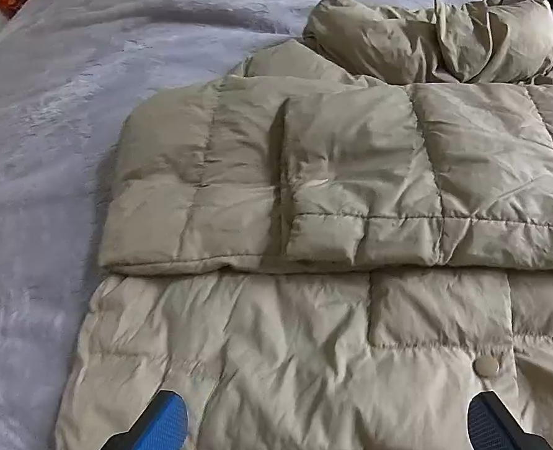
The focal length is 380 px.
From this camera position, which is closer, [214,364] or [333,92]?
[214,364]

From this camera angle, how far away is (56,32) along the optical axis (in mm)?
587

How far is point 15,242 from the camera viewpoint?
1.089ft

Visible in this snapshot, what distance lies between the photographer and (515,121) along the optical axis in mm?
221

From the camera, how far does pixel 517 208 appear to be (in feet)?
0.630

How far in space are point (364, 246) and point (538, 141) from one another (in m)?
0.146

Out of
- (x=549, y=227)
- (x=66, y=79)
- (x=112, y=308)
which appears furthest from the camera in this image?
(x=66, y=79)

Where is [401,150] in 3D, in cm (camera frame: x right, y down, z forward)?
(7.7, -4.9, 23.0)

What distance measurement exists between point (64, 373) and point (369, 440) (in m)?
0.228

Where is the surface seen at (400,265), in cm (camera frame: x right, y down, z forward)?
(7.1, 2.3, 21.1)

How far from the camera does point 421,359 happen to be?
0.186 meters

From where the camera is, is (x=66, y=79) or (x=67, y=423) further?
(x=66, y=79)

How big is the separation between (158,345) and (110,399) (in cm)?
4.7

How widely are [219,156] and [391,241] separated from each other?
135 mm

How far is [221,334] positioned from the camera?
0.217 meters

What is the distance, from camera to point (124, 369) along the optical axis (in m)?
0.212

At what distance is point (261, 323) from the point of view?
217mm

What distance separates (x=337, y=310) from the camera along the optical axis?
211mm

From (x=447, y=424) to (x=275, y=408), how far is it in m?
0.090

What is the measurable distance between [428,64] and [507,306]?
0.203 meters

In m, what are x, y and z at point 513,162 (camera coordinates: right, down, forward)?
(0.146, -0.045, 0.206)

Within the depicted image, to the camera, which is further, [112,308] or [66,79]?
[66,79]

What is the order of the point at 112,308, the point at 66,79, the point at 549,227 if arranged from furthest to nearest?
the point at 66,79
the point at 112,308
the point at 549,227
